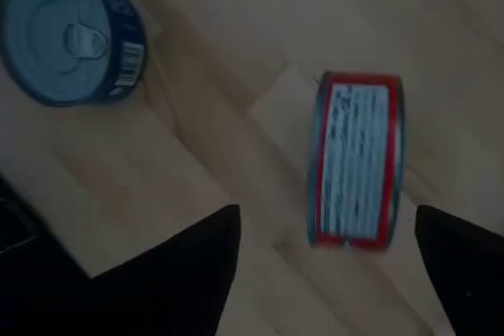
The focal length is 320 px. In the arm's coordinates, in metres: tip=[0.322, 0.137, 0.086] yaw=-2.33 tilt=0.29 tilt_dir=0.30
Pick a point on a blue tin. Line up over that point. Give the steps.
Blue tin: pixel (61, 39)
Spot straight below the gripper: (333, 205)
Error right in the image ~ -0.173 m
Error up in the image ~ 0.070 m
Image right, in the arm's axes = (cos(yaw), sin(yaw)) = (cos(-2.33), sin(-2.33)) = (-0.688, -0.725)
Image up, in the arm's axes = (-sin(yaw), cos(yaw)) = (0.725, -0.688)
Move = error right * image right + error up * image up = -0.173 * (-0.688, -0.725) + 0.070 * (0.725, -0.688) = (0.170, 0.077) m
New position = tip + move = (0.322, 0.137) + (0.170, 0.077) = (0.492, 0.214) m
Length of the move = sqrt(0.170**2 + 0.077**2) = 0.187 m
Lined up before moving (within 0.02 m)? 0.187 >= 0.02, so no
